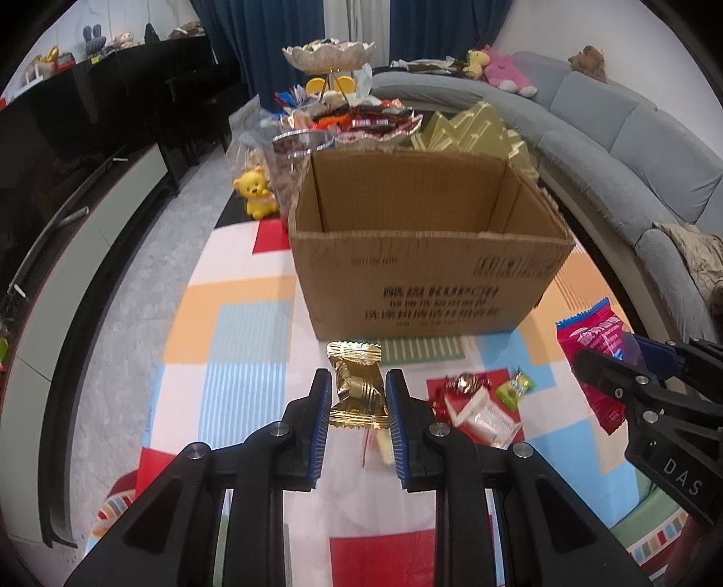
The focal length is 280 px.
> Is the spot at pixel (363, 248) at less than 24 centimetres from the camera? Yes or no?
Yes
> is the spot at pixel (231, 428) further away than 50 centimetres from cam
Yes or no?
No
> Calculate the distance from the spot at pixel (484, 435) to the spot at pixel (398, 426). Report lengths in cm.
18.4 centimetres
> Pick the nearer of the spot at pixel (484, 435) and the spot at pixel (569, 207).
The spot at pixel (484, 435)
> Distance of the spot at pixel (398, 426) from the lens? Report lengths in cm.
8.1 centimetres
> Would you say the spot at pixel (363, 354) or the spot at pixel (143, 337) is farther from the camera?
The spot at pixel (143, 337)
